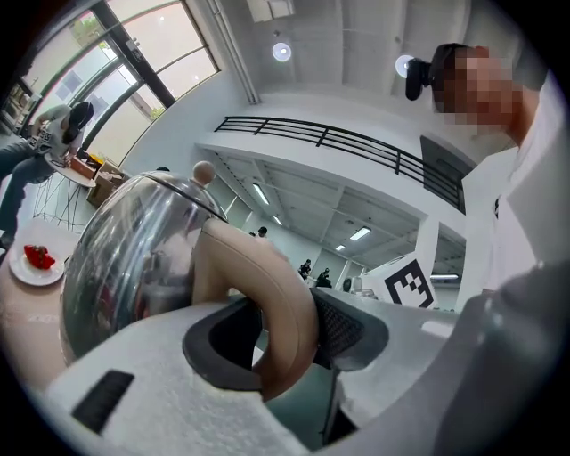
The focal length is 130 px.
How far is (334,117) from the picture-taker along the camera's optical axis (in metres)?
2.58

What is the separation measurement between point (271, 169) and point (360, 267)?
5945 millimetres

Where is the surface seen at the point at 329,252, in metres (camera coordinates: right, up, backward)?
(2.120, -1.303, -6.239)

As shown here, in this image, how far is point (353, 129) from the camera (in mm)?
2355

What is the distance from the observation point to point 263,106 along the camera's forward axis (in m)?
3.33

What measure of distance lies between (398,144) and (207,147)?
4450 mm

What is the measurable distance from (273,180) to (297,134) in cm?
138.5

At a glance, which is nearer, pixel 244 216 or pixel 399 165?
pixel 399 165

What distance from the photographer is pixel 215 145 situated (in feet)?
8.94

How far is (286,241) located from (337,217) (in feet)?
11.30

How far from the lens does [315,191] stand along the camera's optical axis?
308.1cm

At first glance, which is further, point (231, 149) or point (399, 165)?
point (231, 149)

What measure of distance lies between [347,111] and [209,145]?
352.8cm

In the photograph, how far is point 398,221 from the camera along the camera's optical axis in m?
2.39

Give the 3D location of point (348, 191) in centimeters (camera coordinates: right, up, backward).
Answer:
(125.0, 68.1, -245.9)

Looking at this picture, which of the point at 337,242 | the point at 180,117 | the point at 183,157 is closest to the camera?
the point at 180,117

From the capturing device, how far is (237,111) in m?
3.51

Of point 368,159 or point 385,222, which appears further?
point 385,222

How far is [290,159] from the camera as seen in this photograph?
2.13m

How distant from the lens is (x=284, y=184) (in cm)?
350.5

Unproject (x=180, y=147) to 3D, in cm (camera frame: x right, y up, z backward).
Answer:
(-271.9, 203.4, -267.3)

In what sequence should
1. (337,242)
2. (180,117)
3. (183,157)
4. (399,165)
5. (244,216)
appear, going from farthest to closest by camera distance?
(244,216), (337,242), (183,157), (180,117), (399,165)

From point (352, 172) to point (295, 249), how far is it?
4.98m
